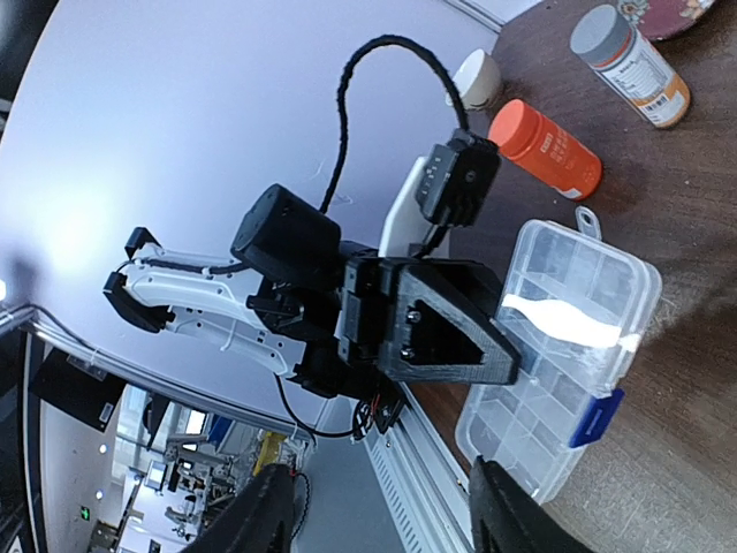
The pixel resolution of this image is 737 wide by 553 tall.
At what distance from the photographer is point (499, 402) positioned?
0.17 meters

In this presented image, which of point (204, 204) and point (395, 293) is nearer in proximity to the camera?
point (395, 293)

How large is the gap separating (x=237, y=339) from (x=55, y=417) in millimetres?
4868

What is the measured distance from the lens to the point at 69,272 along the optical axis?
2.095ft

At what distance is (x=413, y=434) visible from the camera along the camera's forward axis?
46.7 centimetres

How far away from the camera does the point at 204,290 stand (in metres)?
0.36

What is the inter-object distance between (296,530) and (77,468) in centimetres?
486.9

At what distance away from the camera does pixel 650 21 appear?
0.28 meters

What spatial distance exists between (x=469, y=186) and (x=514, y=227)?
253mm

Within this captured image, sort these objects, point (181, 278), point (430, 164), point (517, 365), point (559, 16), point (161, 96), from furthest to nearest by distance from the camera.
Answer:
point (161, 96) → point (559, 16) → point (181, 278) → point (430, 164) → point (517, 365)

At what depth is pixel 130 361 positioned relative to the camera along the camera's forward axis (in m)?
0.70

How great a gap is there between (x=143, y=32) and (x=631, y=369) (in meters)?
0.92

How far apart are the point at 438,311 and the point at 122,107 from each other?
2.473 feet

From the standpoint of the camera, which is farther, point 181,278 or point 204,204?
point 204,204

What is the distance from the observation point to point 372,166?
0.74 meters

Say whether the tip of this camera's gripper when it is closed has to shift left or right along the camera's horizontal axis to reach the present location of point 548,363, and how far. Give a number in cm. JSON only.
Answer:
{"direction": "right", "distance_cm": 7.0}

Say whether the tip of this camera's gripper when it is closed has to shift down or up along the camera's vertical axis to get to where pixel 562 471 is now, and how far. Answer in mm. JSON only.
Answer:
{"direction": "down", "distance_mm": 27}

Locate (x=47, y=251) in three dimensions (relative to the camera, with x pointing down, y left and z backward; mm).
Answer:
(-46, 684, -618)

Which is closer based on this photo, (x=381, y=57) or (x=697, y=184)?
(x=697, y=184)

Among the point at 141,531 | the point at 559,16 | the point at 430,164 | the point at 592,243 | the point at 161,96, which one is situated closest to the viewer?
the point at 592,243

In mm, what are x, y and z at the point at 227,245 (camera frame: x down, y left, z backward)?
(-53, 279, -706)

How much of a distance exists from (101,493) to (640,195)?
5.62 m

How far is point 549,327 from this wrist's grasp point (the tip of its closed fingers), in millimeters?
96

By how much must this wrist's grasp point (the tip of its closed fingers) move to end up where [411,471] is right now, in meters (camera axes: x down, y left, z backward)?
(0.184, -0.043, -0.338)

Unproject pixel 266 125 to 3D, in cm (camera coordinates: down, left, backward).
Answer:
(-28.1, 20.4, -68.4)

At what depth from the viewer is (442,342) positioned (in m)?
0.21

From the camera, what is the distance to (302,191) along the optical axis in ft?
2.37
